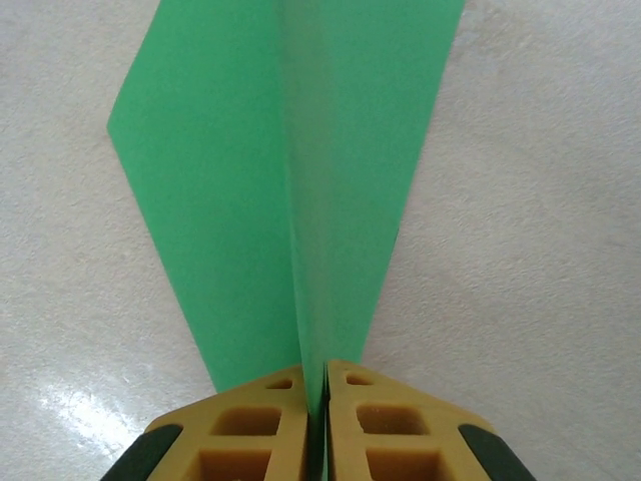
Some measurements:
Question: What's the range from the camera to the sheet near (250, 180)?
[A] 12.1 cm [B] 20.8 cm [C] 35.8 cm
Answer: A

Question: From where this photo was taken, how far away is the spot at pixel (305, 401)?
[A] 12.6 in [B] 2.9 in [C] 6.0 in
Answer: B

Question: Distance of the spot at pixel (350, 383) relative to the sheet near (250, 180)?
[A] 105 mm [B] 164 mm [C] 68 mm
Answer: C

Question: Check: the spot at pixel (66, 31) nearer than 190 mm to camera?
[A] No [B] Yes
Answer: B

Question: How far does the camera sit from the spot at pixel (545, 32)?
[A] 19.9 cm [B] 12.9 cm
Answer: B

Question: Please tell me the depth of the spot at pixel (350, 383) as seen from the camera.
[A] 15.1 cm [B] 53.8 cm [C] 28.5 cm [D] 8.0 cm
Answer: D

